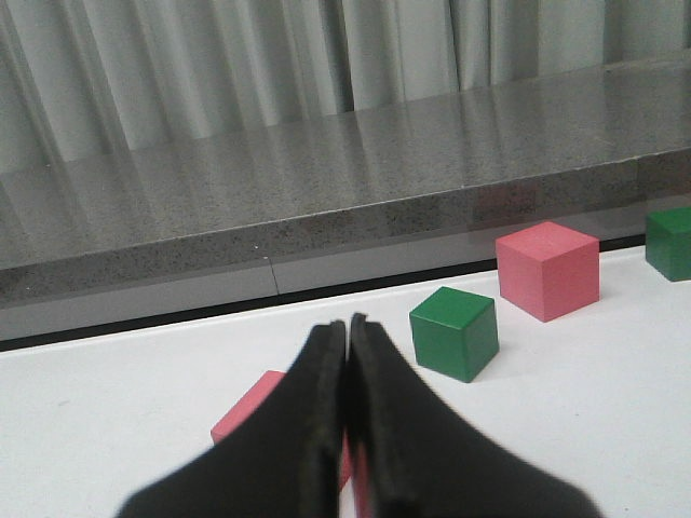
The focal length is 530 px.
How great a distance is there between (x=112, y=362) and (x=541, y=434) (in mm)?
405

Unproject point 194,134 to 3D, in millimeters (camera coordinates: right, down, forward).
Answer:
(-302, -201, 1060)

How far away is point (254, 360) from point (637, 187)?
40.6 centimetres

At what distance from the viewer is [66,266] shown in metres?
0.546

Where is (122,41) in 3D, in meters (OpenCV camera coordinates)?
(-0.416, -0.359, 0.991)

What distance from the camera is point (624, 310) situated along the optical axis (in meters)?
0.450

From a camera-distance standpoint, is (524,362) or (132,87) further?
(132,87)

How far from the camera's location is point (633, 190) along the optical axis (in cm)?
52.5

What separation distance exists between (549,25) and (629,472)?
3.004 feet

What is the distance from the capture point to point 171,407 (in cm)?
44.6

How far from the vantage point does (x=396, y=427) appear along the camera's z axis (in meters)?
0.076

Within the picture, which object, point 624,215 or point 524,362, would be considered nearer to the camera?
point 524,362

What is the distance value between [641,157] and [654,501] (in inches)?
13.13

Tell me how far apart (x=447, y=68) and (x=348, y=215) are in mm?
595

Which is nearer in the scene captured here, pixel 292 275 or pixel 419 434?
pixel 419 434

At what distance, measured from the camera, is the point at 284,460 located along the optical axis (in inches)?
2.71

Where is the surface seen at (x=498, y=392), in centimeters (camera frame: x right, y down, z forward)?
(11.1, 11.5, 38.9)

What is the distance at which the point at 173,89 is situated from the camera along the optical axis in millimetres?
1035

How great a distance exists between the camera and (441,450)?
7.1cm

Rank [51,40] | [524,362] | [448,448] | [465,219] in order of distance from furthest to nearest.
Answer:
[51,40], [465,219], [524,362], [448,448]

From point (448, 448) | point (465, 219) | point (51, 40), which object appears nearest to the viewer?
point (448, 448)

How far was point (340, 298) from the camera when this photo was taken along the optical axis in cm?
55.9

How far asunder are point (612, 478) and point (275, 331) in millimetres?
313
